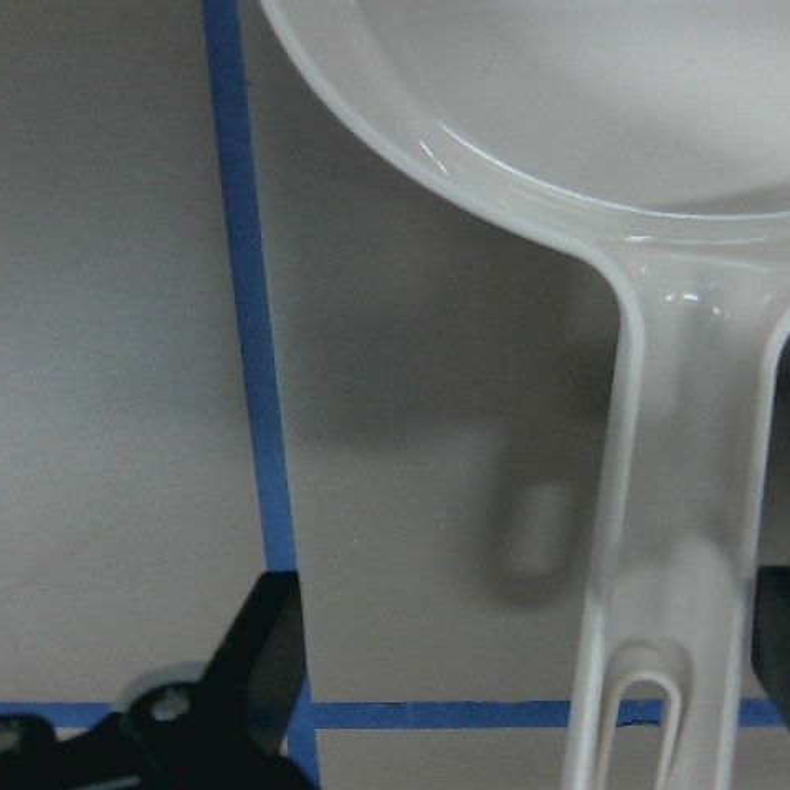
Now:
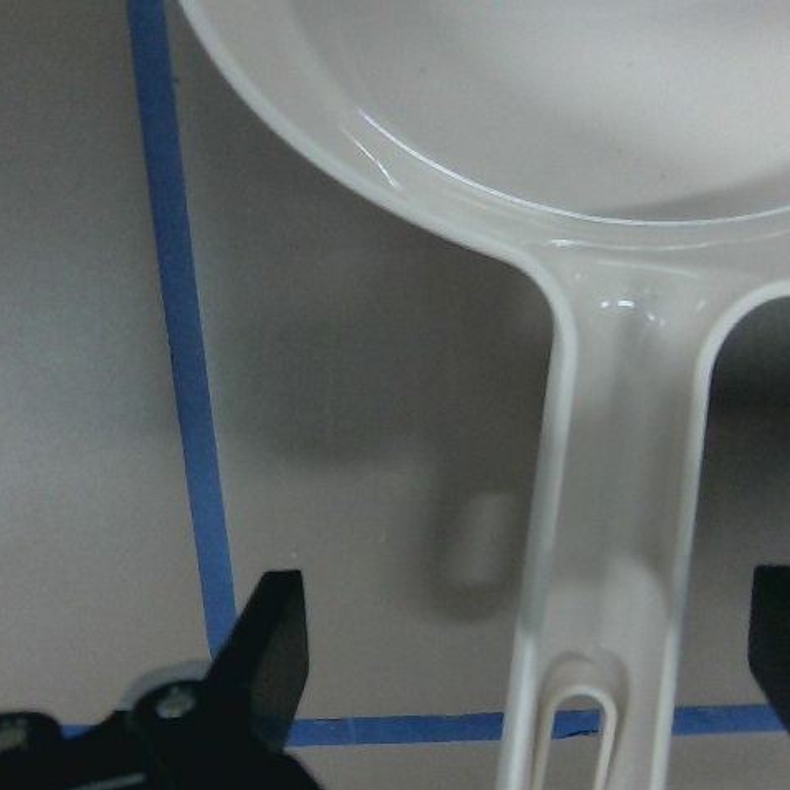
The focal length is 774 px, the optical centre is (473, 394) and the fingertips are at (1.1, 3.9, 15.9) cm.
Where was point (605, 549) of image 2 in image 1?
[671, 538]
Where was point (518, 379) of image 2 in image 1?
[579, 373]
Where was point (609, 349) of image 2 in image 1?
[675, 342]
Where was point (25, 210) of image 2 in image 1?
[104, 208]
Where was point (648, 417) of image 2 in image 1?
[715, 408]
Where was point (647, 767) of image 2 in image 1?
[710, 750]
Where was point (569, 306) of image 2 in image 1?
[636, 299]
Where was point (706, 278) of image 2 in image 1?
[771, 272]
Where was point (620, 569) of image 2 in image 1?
[686, 559]
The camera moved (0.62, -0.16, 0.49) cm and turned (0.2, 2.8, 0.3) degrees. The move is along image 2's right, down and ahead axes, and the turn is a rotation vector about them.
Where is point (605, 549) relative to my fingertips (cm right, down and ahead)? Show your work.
Match in image 1: (671, 538)
Lens distortion: small
With the camera's turn undone = (671, 538) rotated by (-0.2, -2.8, -0.3) degrees = (632, 538)
Disparity in x = 632 − 605 = 27 px
Pixels from centre = 632 − 473 = 159 px
Depth = (focal length × move right − pixels from centre × move ahead) ÷ disparity = (774 × 0.62 − 159 × 0.49) ÷ 27 = (479.88 − 77.91) ÷ 27 = 401.97 ÷ 27 = 14.9 cm
Right of the camera = (x − centre x) × depth ÷ focal length = (605 − 473) × 14.9 ÷ 774 = 2.5 cm
Down from the camera = (y − centre y) × depth ÷ focal length = (549 − 394) × 14.9 ÷ 774 = 3.0 cm
From the fingertips = (right, down, depth) − fingertips = (2.5, 3.0, 14.9) − (1.1, 3.9, 15.9) = (1.4, -0.9, -1.0) cm
Would closing now pinch that exact spot? maybe
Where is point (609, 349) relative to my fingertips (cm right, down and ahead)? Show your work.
Match in image 1: (675, 342)
Lens distortion: small
With the camera's turn undone = (675, 342) rotated by (-0.2, -2.8, -0.3) degrees = (635, 344)
Disparity in x = 635 − 609 = 26 px
Pixels from centre = 635 − 473 = 162 px
Depth = (focal length × move right − pixels from centre × move ahead) ÷ disparity = (774 × 0.62 − 162 × 0.49) ÷ 26 = (479.88 − 79.38) ÷ 26 = 400.5 ÷ 26 = 15.4 cm
Right of the camera = (x − centre x) × depth ÷ focal length = (609 − 473) × 15.4 ÷ 774 = 2.7 cm
Down from the camera = (y − centre y) × depth ÷ focal length = (349 − 394) × 15.4 ÷ 774 = -0.9 cm
From the fingertips = (right, down, depth) − fingertips = (2.7, -0.9, 15.4) − (1.1, 3.9, 15.9) = (1.6, -4.8, -0.5) cm
Would closing now pinch that exact spot? no
